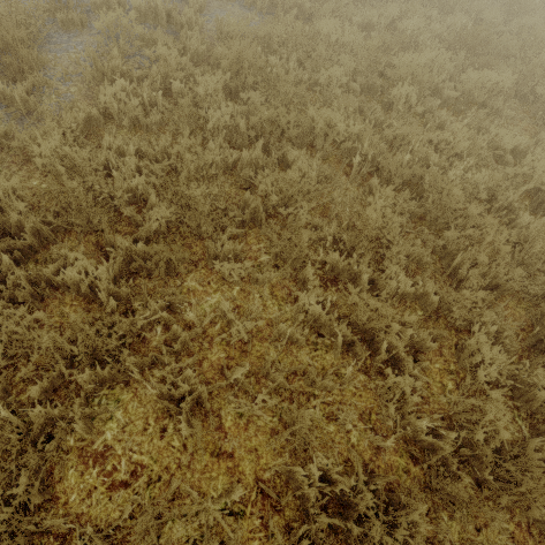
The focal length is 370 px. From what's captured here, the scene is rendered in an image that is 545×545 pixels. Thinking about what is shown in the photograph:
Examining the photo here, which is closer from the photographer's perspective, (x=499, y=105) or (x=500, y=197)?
(x=500, y=197)

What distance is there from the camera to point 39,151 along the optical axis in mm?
3374

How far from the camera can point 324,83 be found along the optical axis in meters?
5.13

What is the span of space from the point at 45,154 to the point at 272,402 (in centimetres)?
311

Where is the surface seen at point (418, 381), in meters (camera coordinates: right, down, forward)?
(1.14, 0.85, 3.03)

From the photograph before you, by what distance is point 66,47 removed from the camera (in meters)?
4.70

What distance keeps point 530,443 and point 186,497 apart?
254 centimetres

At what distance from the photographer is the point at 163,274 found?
325 cm

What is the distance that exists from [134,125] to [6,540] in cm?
409

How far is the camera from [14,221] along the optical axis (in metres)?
3.18

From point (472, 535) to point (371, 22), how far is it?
7274 millimetres

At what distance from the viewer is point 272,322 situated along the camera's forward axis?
3.48m

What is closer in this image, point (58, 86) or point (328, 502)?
point (328, 502)

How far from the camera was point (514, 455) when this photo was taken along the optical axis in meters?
3.20

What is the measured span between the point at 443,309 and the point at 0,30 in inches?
220

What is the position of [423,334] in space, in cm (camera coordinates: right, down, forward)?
(133, 54, 338)

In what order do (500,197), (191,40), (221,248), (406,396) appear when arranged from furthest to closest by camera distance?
(191,40) > (500,197) > (221,248) > (406,396)

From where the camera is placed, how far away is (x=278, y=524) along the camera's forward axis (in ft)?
8.99

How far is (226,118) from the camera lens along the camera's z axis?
4.20 metres

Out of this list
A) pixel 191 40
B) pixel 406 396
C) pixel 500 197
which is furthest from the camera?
pixel 191 40

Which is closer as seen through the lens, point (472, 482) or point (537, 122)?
point (472, 482)

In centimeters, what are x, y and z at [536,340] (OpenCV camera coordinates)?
(253, 64, 374)

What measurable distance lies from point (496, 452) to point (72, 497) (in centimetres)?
324
